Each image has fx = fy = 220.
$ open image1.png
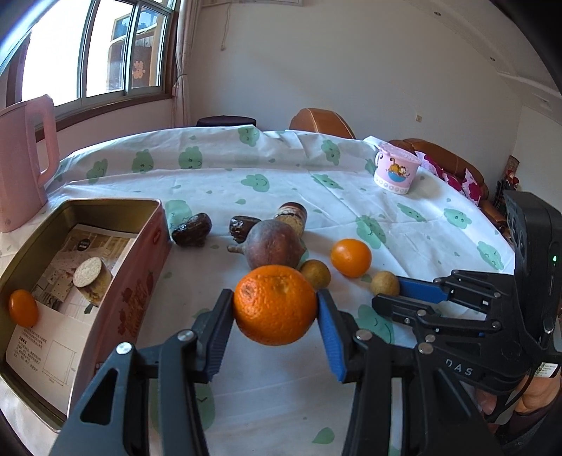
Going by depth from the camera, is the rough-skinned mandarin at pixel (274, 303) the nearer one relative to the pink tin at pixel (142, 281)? yes
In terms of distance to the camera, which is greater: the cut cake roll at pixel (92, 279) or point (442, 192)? As for the cut cake roll at pixel (92, 279) and point (442, 192), the farther away is point (442, 192).
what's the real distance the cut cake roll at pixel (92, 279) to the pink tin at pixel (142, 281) distance from the cut cake roll at pixel (92, 279) to the pink tin at pixel (142, 281) is roughly 4.2 cm
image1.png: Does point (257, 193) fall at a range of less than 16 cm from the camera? no
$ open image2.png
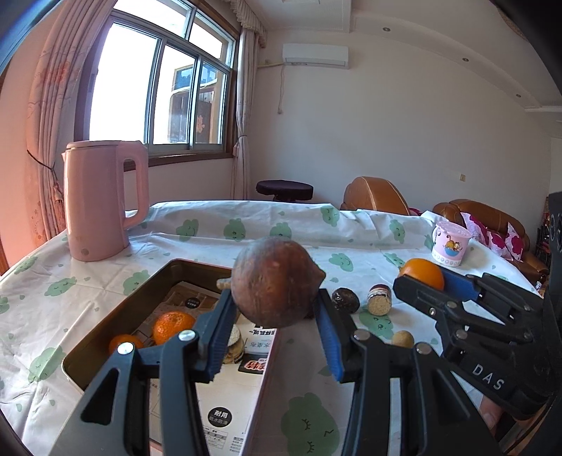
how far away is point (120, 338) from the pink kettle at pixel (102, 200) The distance separating the pink kettle at pixel (102, 200) and point (120, 338) is roughly 27.1 cm.
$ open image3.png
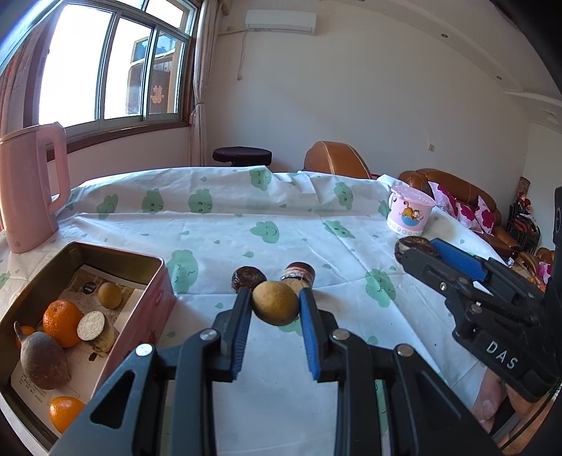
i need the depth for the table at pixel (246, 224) The distance from the camera to the table at pixel (246, 224) is 34.3 cm.
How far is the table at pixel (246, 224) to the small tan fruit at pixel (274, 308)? The estimated distance from the small tan fruit at pixel (274, 308) to the table at pixel (246, 224) is 24.8 cm.
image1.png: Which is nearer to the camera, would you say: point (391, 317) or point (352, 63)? Of point (352, 63) and point (391, 317), the one nearer the lens is point (391, 317).
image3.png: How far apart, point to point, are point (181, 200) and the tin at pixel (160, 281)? In the real scene, point (181, 200) and the tin at pixel (160, 281) are separated by 23.0 cm, point to point.
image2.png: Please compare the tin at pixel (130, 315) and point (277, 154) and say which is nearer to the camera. The nearer to the camera, of the tin at pixel (130, 315) and point (277, 154), is the tin at pixel (130, 315).
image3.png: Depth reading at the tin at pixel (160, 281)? The z-distance from the camera to the tin at pixel (160, 281) is 16.1 cm.
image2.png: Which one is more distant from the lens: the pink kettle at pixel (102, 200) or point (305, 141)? Out of the pink kettle at pixel (102, 200) and point (305, 141), the one further from the camera is point (305, 141).
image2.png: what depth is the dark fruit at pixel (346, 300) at The dark fruit at pixel (346, 300) lies at roughly 24.4 cm from the camera.
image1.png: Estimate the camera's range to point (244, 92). The distance from the camera to point (244, 92) is 197.9 cm.
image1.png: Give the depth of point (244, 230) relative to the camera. Along the camera's viewing axis, point (244, 230) is 20.2 cm out.
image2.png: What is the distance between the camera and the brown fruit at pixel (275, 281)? Looking through the camera, the brown fruit at pixel (275, 281) is about 9.5 cm away.
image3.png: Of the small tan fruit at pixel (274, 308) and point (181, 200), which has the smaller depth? For the small tan fruit at pixel (274, 308) versus point (181, 200), closer to the camera is the small tan fruit at pixel (274, 308).
